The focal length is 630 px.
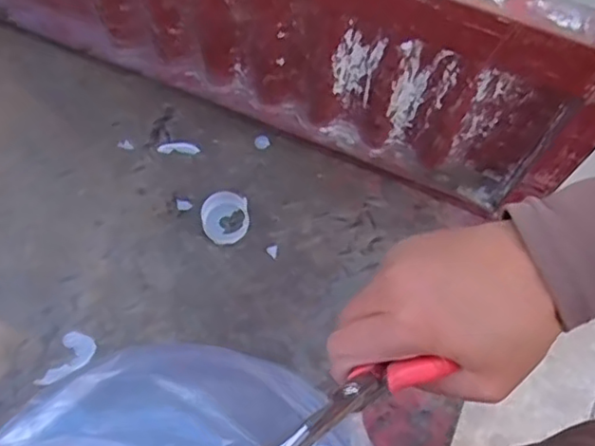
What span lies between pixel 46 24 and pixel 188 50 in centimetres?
21.1

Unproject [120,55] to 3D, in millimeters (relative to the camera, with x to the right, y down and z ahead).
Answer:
(-237, -225, 840)

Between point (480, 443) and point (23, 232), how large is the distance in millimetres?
927

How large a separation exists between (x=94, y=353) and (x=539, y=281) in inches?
22.40

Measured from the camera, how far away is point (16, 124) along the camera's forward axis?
0.82 metres

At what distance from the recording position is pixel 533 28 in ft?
1.67

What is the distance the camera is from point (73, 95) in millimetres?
845

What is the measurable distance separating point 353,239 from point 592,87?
13.29 inches

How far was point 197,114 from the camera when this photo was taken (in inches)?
32.80

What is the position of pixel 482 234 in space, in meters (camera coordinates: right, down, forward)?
(0.087, 0.006, 0.301)

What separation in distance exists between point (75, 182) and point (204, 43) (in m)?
0.24

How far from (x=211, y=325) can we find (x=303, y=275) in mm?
126

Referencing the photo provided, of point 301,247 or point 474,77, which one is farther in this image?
point 301,247

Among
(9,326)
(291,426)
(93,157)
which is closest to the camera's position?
(291,426)

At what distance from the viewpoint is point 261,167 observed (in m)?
0.82

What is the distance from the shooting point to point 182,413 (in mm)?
333

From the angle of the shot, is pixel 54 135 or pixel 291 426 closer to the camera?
pixel 291 426

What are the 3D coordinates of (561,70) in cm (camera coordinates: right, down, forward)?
(22.0, -12.7, 53.4)

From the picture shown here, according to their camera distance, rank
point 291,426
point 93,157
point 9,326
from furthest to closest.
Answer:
point 93,157 > point 9,326 > point 291,426

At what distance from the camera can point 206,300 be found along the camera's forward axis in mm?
761

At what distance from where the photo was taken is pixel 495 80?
631 mm

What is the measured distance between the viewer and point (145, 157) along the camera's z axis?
0.81 m
